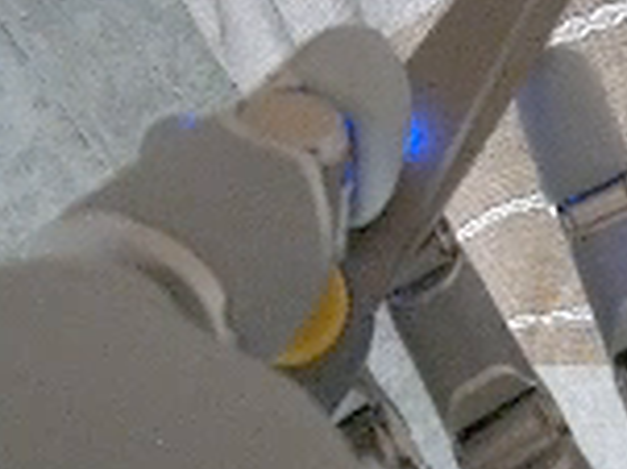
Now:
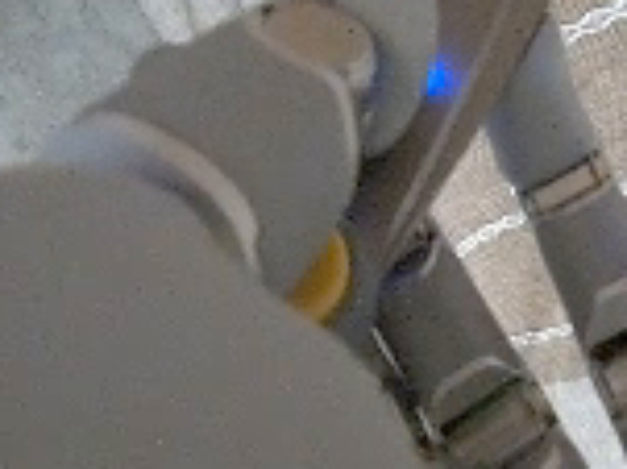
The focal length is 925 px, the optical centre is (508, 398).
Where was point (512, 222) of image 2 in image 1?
[527, 205]
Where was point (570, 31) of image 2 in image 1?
[581, 25]
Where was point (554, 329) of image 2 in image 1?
[562, 313]
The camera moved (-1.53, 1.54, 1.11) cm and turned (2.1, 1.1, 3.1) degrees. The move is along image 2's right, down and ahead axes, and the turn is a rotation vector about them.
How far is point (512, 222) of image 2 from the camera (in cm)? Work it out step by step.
In image 1: (527, 205)
Lens distortion: small, but non-square pixels can throw off triangulation
Depth by eye ≈ 74.6 cm
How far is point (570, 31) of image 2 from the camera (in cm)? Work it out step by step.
In image 1: (581, 25)
Lens distortion: small, but non-square pixels can throw off triangulation
Depth by eye ≈ 58.7 cm
